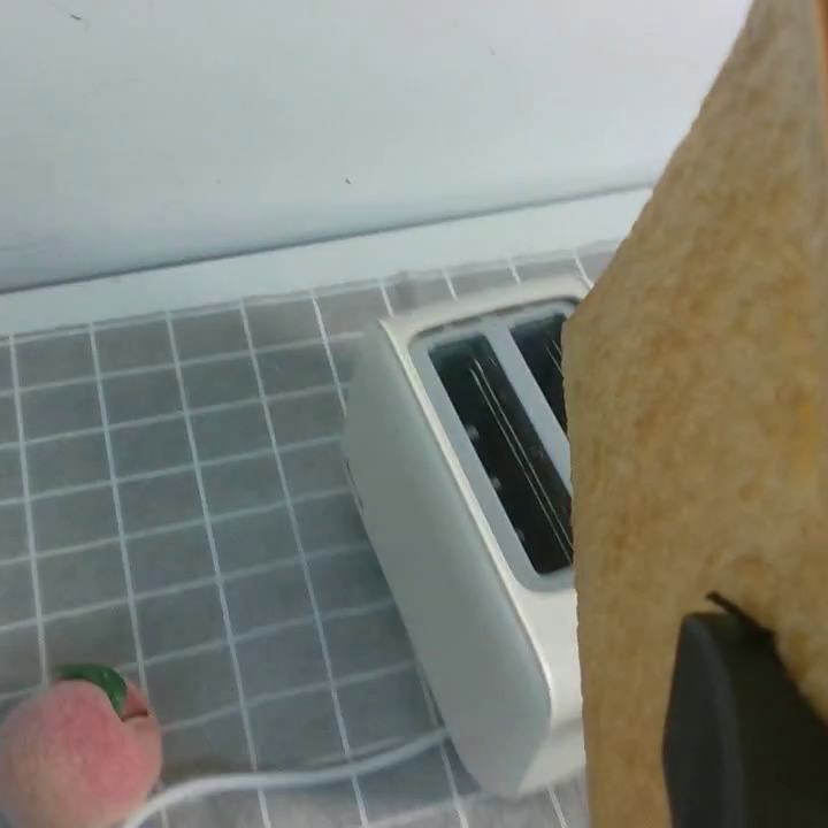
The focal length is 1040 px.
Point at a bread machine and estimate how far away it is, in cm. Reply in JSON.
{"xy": [443, 576], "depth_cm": 45.8}
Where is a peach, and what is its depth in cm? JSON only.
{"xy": [76, 752], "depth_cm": 45.9}
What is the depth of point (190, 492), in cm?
60.3
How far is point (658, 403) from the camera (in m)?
0.147
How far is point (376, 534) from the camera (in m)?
0.540
